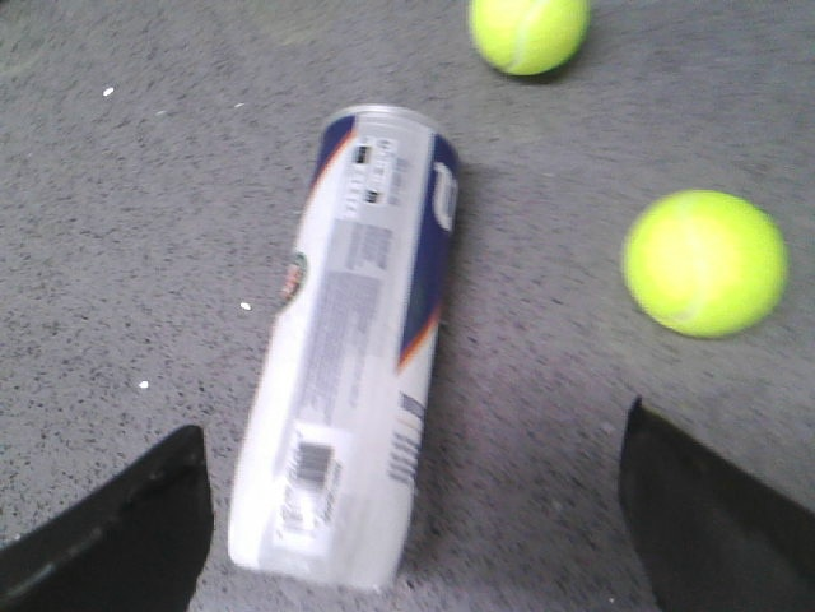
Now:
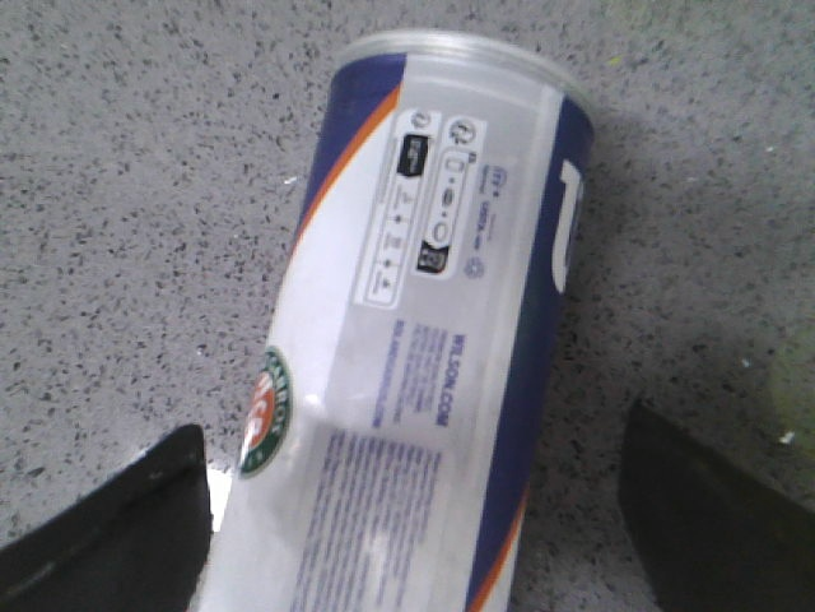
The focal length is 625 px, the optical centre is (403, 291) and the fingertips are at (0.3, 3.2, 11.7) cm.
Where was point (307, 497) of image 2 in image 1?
[315, 302]
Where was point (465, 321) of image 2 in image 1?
[391, 224]
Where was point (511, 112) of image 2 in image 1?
[408, 136]
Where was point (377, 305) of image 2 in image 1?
[347, 218]
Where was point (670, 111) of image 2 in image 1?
[513, 162]
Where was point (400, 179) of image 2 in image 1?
[355, 165]
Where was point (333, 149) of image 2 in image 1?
[324, 158]
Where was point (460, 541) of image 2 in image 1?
[393, 320]
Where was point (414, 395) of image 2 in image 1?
[367, 255]
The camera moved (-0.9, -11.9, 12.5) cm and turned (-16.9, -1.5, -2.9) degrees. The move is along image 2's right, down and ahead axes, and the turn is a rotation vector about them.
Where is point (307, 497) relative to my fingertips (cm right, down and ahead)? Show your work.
Match in image 1: (315, 302)
Lens distortion: small
Corrected for the turn = (315, 302) rotated by (16.9, 1.5, 2.9) degrees = (333, 109)
Disparity in y = 109 - 497 = -388 px
Pixels from centre = 109 - 291 = -182 px
Depth = (focal length * move down - pixels from centre * move ahead) / disparity = (625 * (-11.9) - (-182) * 12.5) / (-388) = (-7437.5 - (-2275)) / (-388) = -5162.5 / (-388) = 13.3 cm
Right of the camera = (x - centre x) * depth / focal length = (307 - 403) * 13.3 / 625 = -2.0 cm
Down from the camera = (y - centre y) * depth / focal length = (497 - 291) * 13.3 / 625 = 4.4 cm
From the fingertips = (right, down, depth) - fingertips = (-2.0, 4.4, 13.3) - (0.3, 3.2, 11.7) = (-2.3, 1.2, 1.6) cm
Between the fingers? maybe
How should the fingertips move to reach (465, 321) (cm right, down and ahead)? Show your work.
Match in image 1: (391, 224)
Lens distortion: small
Corrected for the turn = (391, 224) rotated by (16.9, 1.5, 2.9) degrees = (416, 25)
Disparity in y = 25 - 321 = -296 px
Pixels from centre = 25 - 291 = -266 px
Depth = (focal length * move down - pixels from centre * move ahead) / disparity = (625 * (-11.9) - (-266) * 12.5) / (-296) = (-7437.5 - (-3325)) / (-296) = -4112.5 / (-296) = 13.9 cm
Right of the camera = (x - centre x) * depth / focal length = (465 - 403) * 13.9 / 625 = 1.4 cm
Down from the camera = (y - centre y) * depth / focal length = (321 - 291) * 13.9 / 625 = 0.7 cm
From the fingertips = (right, down, depth) - fingertips = (1.4, 0.7, 13.9) - (0.3, 3.2, 11.7) = (1.1, -2.5, 2.2) cm
Between the fingers? no
